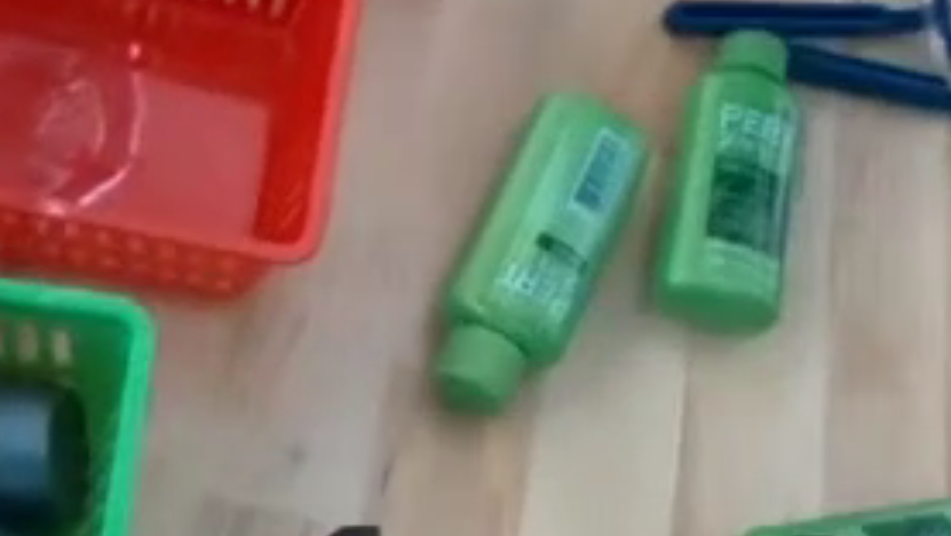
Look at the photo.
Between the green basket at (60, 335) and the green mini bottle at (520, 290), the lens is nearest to the green basket.
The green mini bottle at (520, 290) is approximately 3 cm in width.
